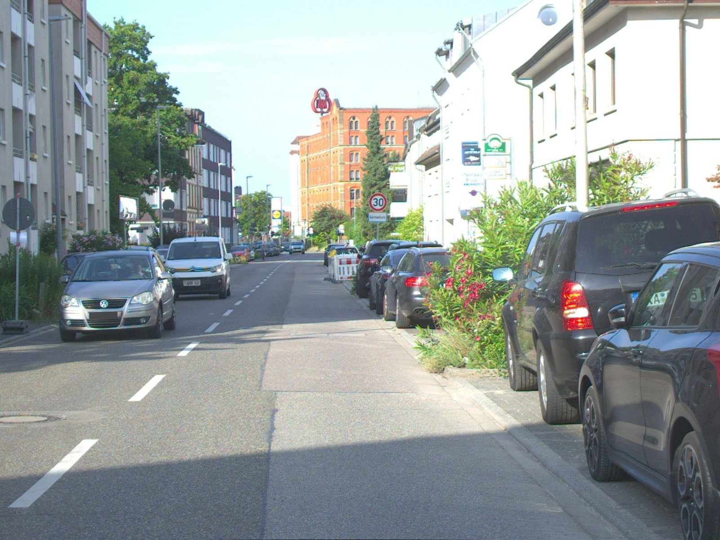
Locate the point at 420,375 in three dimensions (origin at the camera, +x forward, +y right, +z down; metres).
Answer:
(17.69, 0.70, 1.20)

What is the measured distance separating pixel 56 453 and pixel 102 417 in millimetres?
2270

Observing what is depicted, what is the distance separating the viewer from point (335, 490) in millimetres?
9472

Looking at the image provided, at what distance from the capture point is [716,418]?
6.89 meters

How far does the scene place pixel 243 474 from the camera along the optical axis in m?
10.1

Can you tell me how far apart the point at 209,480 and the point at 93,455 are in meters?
1.51

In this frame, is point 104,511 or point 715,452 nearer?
point 715,452

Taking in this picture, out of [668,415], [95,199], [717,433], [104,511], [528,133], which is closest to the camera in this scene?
[717,433]

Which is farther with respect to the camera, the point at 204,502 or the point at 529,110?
the point at 529,110

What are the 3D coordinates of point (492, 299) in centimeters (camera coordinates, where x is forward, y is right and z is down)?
(1796, 154, 33)

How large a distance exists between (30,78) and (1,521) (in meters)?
51.9

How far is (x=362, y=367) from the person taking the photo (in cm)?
1846

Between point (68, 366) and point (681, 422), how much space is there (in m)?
13.5

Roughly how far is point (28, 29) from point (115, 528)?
51.9 meters

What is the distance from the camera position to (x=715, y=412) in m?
6.86

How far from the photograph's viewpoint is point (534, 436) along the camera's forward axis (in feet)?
39.5

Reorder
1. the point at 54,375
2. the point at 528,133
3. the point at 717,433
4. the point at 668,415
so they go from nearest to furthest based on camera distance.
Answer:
the point at 717,433, the point at 668,415, the point at 54,375, the point at 528,133

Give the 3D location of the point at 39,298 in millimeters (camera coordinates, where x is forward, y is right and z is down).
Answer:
(31018, -6463, 576)

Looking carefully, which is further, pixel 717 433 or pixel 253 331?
pixel 253 331

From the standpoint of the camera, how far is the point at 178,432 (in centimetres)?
1230

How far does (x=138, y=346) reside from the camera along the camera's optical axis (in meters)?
22.6

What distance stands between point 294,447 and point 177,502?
251 cm

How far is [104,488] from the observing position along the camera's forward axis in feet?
31.3
